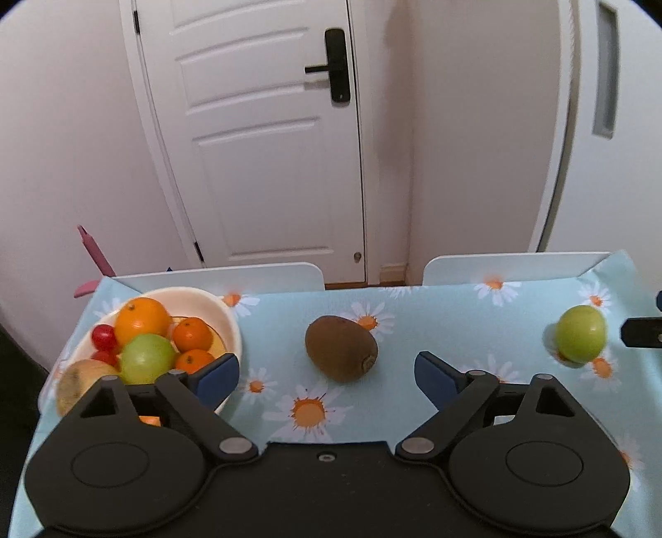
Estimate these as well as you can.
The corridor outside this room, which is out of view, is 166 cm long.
Operator: Any idea how far the surface at column 360, row 361 is from the brown kiwi at column 341, row 349?
Robot: Around 1.7 cm
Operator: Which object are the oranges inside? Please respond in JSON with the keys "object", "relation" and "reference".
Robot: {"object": "oranges", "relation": "in", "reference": "bowl"}
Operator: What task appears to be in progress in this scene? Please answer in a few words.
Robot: Sorting or picking up fruit
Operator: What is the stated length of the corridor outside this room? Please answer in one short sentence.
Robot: The corridor is stated to be 166 cm long.
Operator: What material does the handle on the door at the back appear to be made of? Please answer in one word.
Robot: Metal
